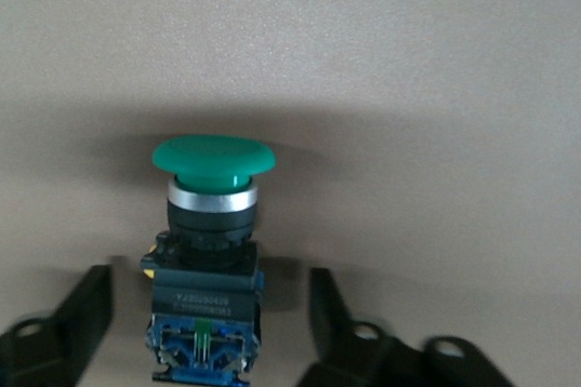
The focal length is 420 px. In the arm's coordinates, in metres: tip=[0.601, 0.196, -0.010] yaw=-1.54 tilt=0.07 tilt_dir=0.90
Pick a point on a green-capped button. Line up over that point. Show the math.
Green-capped button: pixel (212, 229)
Going straight down, the gripper lands at: (214, 284)
Offset right in the picture: about 0.003 m
Offset up in the picture: about 0.032 m
Picture right, in the arm's axes = (cos(yaw), sin(yaw)) = (cos(-1.54), sin(-1.54)) = (0.031, -1.000)
Picture up, in the arm's axes = (-sin(yaw), cos(yaw)) = (1.000, 0.031)
Move = offset right * picture right + offset up * picture up = 0.003 * (0.031, -1.000) + 0.032 * (1.000, 0.031) = (0.032, -0.002) m
New position = tip + move = (0.601, 0.196) + (0.032, -0.002) = (0.633, 0.194) m
Distance to move = sqrt(0.032^2 + (-0.002)^2) = 0.032 m
Lined up before moving (within 0.02 m)? 0.032 >= 0.02, so no
